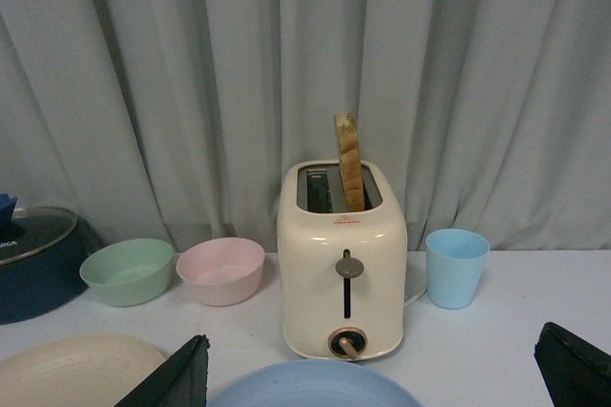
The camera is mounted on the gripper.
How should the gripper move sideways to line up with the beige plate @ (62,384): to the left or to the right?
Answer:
Left
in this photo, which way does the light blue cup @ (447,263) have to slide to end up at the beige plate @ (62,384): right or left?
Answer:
Left
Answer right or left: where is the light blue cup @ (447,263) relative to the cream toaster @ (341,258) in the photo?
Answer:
Right
